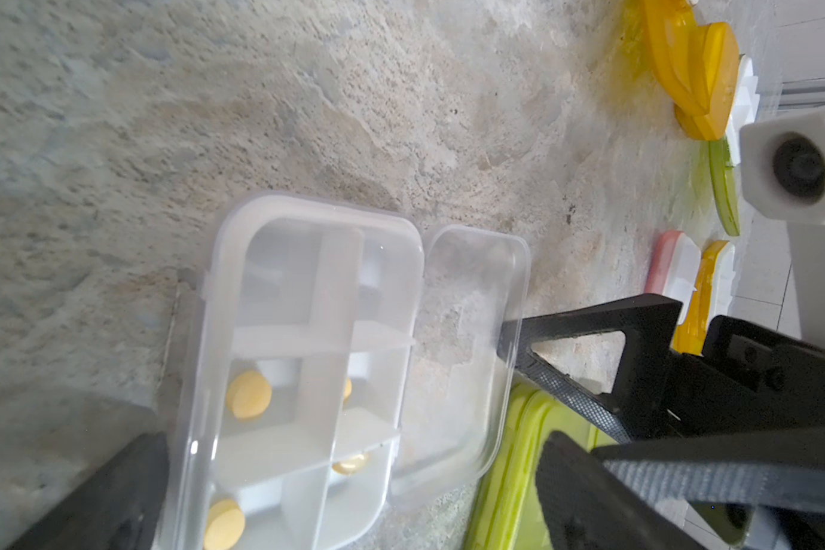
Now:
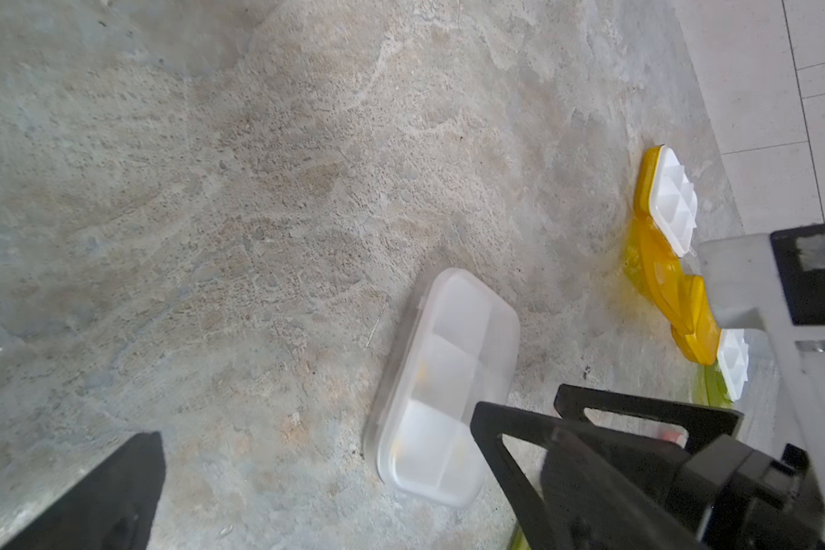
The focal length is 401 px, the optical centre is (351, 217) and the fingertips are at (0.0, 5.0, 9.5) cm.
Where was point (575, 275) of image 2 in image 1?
[549, 84]
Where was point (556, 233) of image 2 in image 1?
[514, 23]
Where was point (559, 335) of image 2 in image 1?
[531, 184]
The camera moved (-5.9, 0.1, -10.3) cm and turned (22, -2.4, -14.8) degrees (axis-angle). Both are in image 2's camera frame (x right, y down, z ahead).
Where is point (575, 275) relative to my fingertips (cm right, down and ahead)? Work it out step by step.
Same point in image 1: (549, 84)
Lens distortion: small, but non-square pixels can throw off triangulation
Depth by eye ≈ 28.3 cm
Right of the camera ≈ 15.8 cm
Down from the camera ≈ 3.8 cm
From the fingertips = (right, down, depth) - fingertips = (15.8, 3.8, 28.3) - (0.0, 5.0, 9.5) = (15.8, -1.2, 18.8) cm
Would the fingertips close on that exact spot? no
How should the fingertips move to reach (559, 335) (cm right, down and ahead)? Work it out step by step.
Same point in image 1: (531, 184)
Lens distortion: small, but non-square pixels can throw off triangulation
Depth by eye ≈ 26.9 cm
Right of the camera ≈ 14.0 cm
Down from the camera ≈ 7.4 cm
From the fingertips = (right, down, depth) - fingertips = (14.0, 7.4, 26.9) - (0.0, 5.0, 9.5) = (14.0, 2.4, 17.4) cm
Would the fingertips close on that exact spot? no
